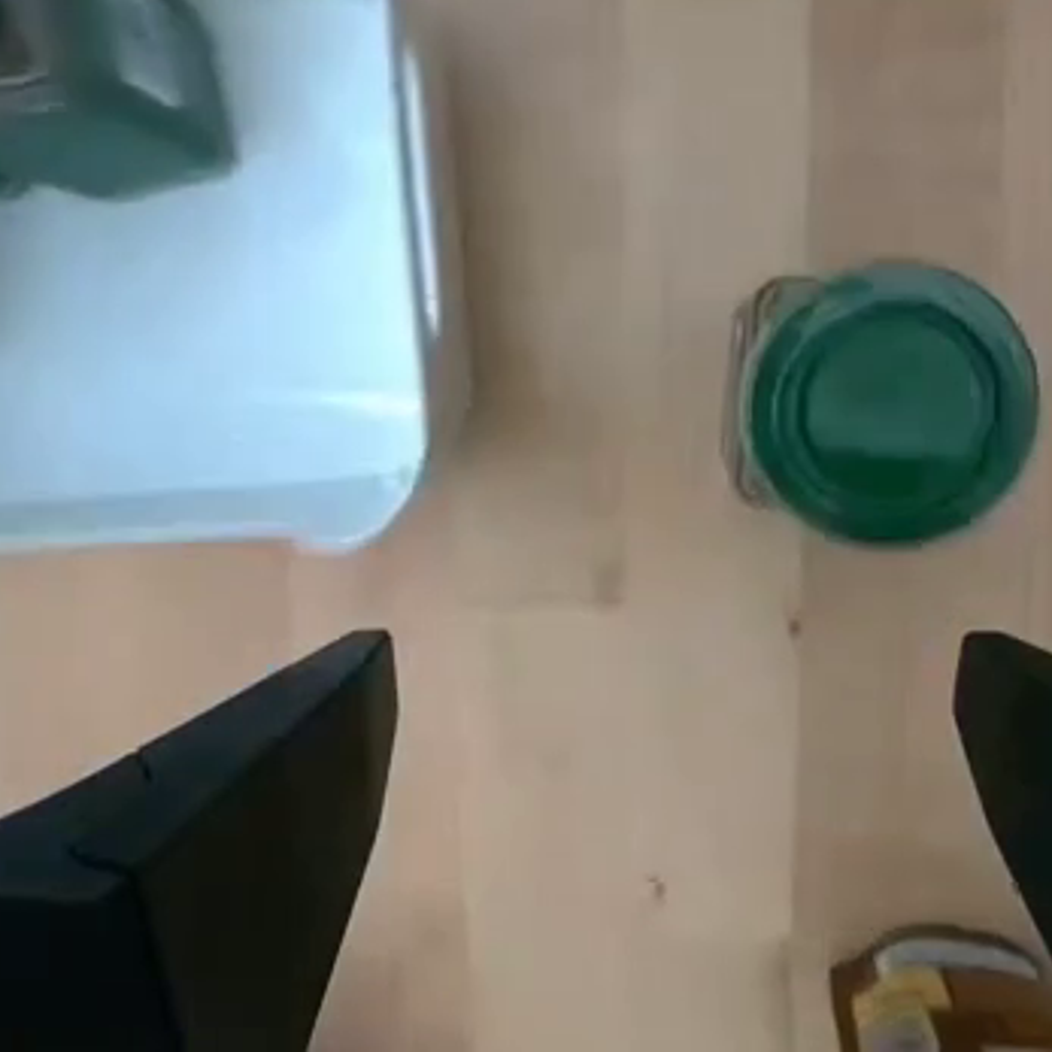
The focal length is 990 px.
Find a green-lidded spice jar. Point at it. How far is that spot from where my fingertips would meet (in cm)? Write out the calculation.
Where the fingertips would meet: at (681, 688), depth ≈ 11.0 cm
Green-lidded spice jar: at (889, 401), depth ≈ 15.0 cm
Ahead = object depth - fingertip depth = 15.0 - 11.0 = 4.0 cm
Right of the fingertips ≈ 3.6 cm
Down from the fingertips ≈ -3.7 cm
Total distance = √(ahead² + right² + down²) = √(4.0² + 3.6² + (-3.7)²) = 6.5 cm
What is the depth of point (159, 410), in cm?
26.9
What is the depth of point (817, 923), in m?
0.275
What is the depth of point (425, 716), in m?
0.278
